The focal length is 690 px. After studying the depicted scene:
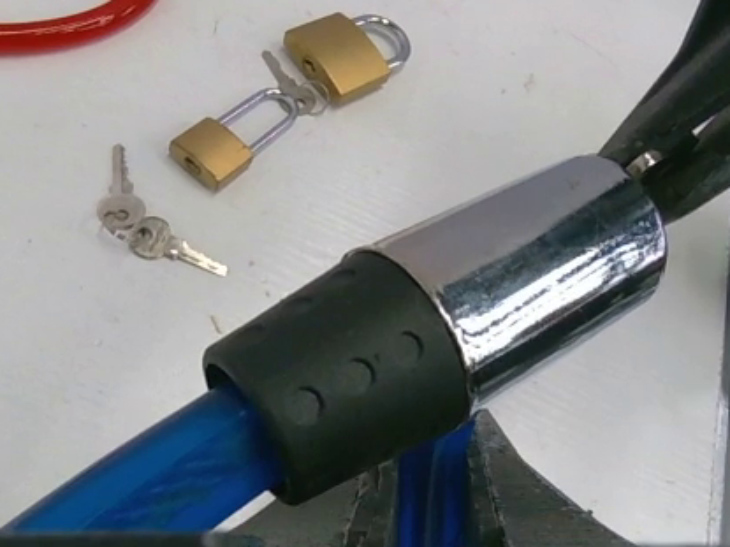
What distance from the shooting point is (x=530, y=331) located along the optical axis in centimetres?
8.3

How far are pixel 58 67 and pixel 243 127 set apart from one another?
0.088 metres

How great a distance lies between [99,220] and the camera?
0.321 meters

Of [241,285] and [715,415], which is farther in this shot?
[715,415]

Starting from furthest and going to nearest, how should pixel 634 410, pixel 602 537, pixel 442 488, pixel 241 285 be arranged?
pixel 634 410 → pixel 241 285 → pixel 442 488 → pixel 602 537

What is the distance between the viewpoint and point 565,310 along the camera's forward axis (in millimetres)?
85

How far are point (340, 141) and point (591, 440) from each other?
20.8 centimetres

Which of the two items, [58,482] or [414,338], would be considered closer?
[414,338]

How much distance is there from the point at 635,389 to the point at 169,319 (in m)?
0.246

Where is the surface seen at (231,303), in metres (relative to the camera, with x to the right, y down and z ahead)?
(-0.060, 0.014, 0.321)

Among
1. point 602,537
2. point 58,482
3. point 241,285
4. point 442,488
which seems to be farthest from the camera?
point 241,285

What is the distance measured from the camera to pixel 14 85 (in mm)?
340

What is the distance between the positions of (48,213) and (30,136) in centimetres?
4.1

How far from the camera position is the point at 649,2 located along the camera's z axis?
53.7 centimetres

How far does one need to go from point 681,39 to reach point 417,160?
0.282 metres

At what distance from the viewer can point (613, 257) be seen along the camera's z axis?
3.48 inches

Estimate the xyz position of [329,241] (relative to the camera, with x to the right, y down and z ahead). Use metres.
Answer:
(-0.017, -0.015, 0.352)

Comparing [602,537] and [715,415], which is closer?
[602,537]

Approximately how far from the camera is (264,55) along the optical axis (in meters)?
0.392

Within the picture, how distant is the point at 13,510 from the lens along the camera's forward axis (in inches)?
10.18

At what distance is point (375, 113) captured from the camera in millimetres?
399

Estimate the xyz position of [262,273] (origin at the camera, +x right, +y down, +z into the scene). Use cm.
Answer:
(-4.7, 0.1, 33.3)

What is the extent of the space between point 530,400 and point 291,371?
291 millimetres
